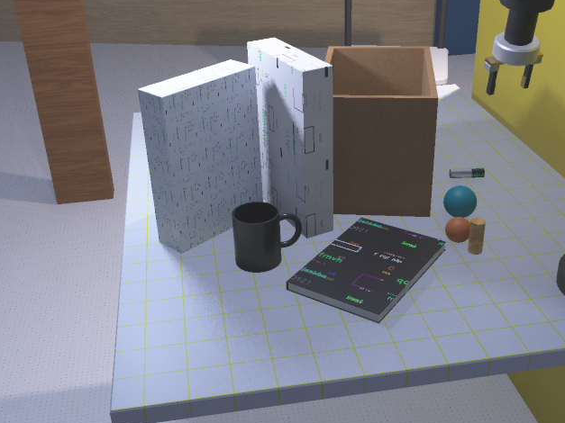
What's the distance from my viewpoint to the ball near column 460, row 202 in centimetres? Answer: 122.1cm.
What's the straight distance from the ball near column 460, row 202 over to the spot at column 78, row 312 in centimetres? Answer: 138.1cm.
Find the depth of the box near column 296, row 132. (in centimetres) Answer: 114.6cm.
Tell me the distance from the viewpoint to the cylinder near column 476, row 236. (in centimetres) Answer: 113.4cm.
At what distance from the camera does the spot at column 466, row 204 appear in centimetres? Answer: 122.1cm.
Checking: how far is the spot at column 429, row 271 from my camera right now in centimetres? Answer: 111.2cm.
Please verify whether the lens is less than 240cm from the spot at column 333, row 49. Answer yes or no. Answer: Yes.
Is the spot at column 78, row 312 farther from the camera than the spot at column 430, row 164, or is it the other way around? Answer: The spot at column 78, row 312.
